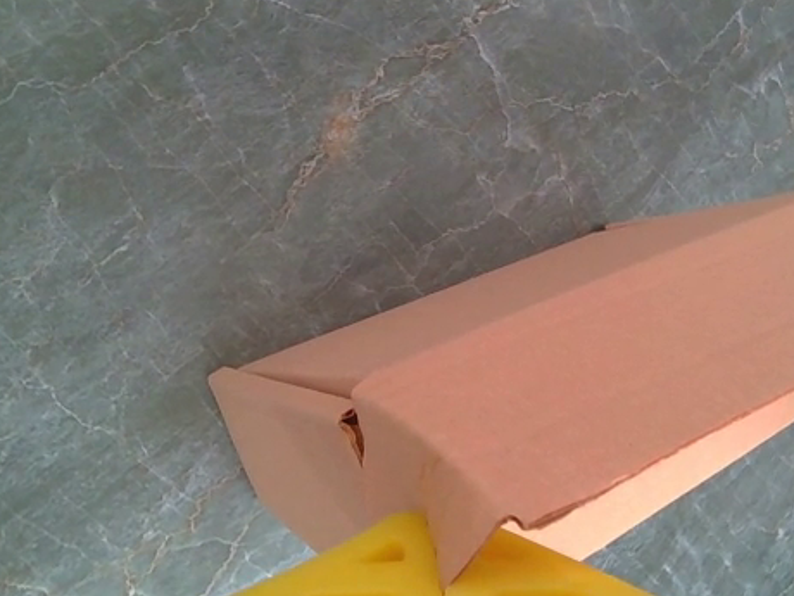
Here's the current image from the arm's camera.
Seen from the gripper's frame, the fingertips reach the paper box at pixel (630, 334) by moving 3.0 cm right, 2.0 cm up and 2.7 cm forward.
